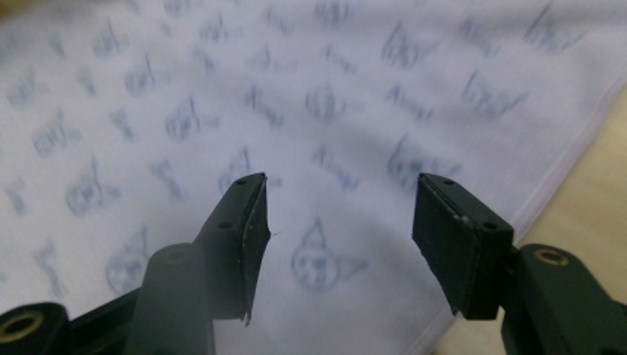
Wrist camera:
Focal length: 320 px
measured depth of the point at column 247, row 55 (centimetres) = 21.4
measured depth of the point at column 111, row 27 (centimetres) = 25.0
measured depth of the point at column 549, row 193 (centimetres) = 14.4
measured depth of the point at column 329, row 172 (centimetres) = 16.4
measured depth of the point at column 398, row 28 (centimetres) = 20.8
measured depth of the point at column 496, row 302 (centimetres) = 7.0
